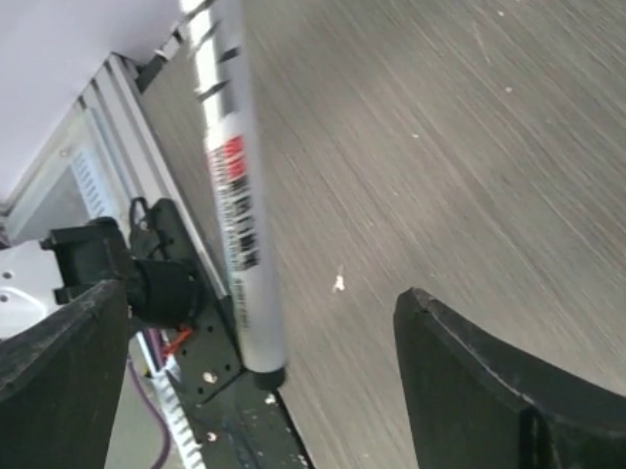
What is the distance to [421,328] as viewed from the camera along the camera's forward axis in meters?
0.120

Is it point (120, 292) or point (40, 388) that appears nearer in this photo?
point (40, 388)

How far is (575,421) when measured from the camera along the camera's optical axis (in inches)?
2.67

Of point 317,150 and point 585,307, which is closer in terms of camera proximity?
point 585,307

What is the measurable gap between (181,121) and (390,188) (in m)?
0.259

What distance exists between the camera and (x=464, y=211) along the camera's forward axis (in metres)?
0.437

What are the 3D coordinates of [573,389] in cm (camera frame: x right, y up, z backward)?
(3.5, -2.1, -8.6)

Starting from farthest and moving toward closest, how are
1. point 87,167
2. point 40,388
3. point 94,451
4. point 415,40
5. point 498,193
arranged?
point 87,167, point 415,40, point 498,193, point 94,451, point 40,388

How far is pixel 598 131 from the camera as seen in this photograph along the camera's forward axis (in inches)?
15.36

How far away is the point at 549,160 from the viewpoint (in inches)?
15.99

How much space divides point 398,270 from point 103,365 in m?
0.355

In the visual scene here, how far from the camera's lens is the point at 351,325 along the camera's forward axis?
1.578 ft

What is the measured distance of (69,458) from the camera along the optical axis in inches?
4.03

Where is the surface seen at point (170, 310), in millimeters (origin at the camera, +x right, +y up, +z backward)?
(-127, -67, -543)

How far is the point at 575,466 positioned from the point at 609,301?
349 millimetres

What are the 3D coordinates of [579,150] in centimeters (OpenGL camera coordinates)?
(16.7, 5.3, -39.6)

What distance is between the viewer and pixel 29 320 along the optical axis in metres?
0.435

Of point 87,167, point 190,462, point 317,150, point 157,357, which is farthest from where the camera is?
point 87,167

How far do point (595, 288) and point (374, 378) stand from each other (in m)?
0.167

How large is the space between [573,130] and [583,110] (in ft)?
0.045

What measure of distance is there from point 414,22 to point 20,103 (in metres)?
0.480

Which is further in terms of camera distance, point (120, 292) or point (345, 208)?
point (345, 208)

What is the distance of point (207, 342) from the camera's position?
55.7 cm
